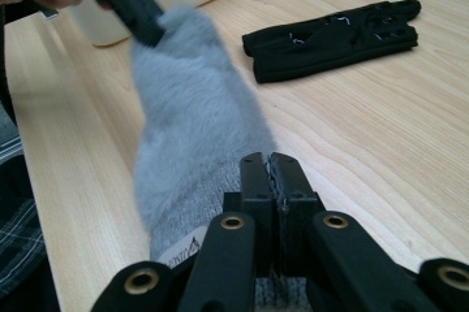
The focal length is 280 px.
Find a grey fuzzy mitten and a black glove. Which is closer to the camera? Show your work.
Grey fuzzy mitten: pixel (206, 129), depth ~ 17.3 cm
Black glove: pixel (296, 50), depth ~ 31.0 cm
Comparison: 17.3 < 31.0
Closer: grey fuzzy mitten
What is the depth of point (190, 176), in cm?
16.2
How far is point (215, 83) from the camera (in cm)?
18.9
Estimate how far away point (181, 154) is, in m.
0.172
